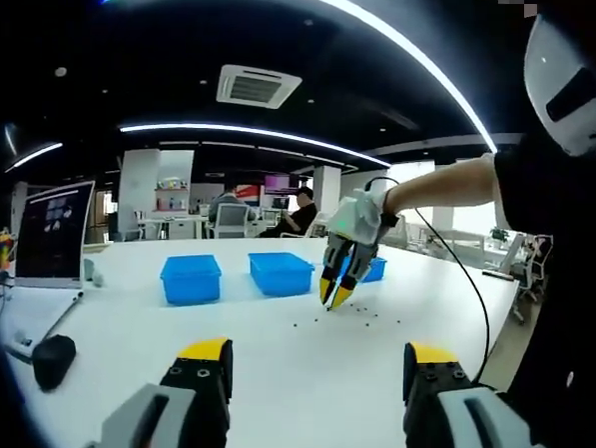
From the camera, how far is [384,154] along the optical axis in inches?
177.55

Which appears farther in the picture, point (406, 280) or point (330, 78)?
point (330, 78)

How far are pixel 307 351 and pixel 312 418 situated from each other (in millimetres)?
107

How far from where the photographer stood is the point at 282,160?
5.405m

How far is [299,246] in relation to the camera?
3.332 ft

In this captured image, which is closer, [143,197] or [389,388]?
[389,388]

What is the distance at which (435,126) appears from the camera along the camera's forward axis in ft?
9.030

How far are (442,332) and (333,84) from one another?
2.824m

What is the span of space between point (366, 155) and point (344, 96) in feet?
7.901

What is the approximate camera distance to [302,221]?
104.41 inches

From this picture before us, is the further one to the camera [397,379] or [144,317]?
[144,317]

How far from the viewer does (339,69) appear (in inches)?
75.35

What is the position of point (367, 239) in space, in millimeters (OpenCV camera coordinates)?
(104, 22, 299)

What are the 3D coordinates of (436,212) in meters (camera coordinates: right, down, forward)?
(3.251, -0.357, 4.169)

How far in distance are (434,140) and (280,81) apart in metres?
3.103

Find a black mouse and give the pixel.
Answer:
(51, 355)

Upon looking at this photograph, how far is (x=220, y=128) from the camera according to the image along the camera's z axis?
3.484m

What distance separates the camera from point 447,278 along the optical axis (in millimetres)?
552

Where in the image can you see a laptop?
(53, 234)
